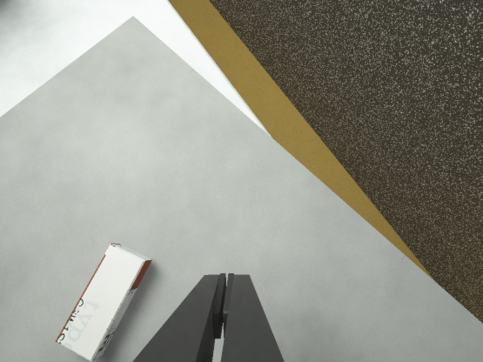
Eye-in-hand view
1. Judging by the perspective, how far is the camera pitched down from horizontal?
~77 deg
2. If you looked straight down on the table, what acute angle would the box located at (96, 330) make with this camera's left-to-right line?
~65 deg
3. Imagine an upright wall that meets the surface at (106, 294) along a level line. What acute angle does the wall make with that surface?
~90 deg
